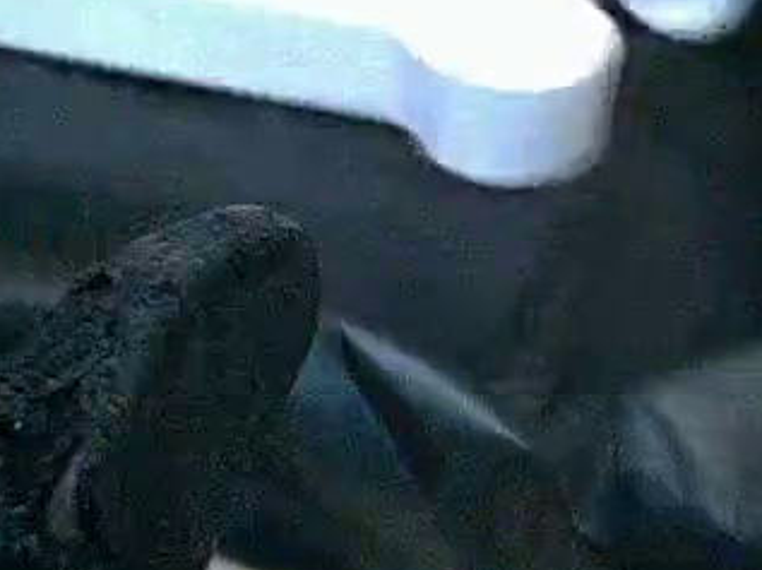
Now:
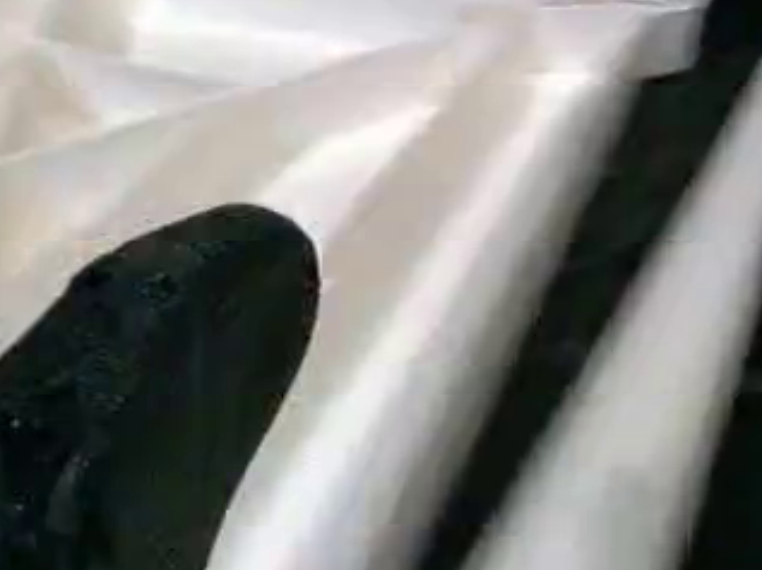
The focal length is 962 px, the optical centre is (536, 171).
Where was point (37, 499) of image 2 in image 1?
on the gripper
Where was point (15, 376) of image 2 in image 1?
on the gripper
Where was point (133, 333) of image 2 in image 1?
on the gripper
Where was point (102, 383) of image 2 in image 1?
on the gripper
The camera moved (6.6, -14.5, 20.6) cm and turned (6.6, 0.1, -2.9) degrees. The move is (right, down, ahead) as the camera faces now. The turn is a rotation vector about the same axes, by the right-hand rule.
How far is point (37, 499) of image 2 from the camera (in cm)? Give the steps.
In image 1: it moves with the camera, so can't triangulate
Depth by eye ≈ 6.0 cm
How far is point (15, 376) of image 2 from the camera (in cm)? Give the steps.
In image 1: it moves with the camera, so can't triangulate
Depth by eye ≈ 6.9 cm
